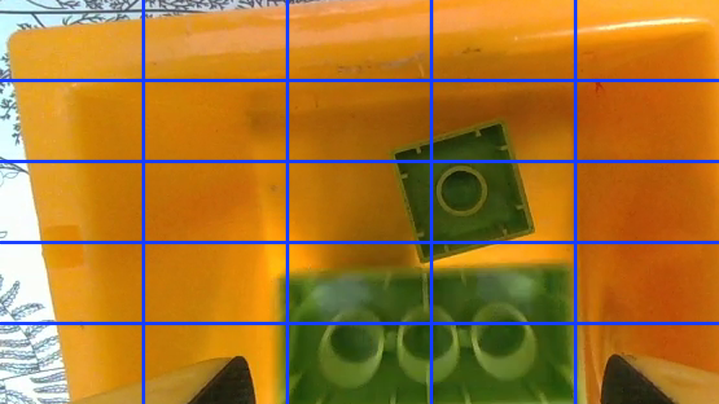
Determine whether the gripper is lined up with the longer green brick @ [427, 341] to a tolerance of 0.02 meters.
Nope
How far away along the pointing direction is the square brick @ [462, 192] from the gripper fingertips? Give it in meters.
0.052 meters
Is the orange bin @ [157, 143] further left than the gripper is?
Yep
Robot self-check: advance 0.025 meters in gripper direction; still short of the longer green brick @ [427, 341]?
Yep
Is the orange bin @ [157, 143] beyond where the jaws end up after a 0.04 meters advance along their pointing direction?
Nope
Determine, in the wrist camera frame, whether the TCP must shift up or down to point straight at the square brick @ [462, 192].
Up
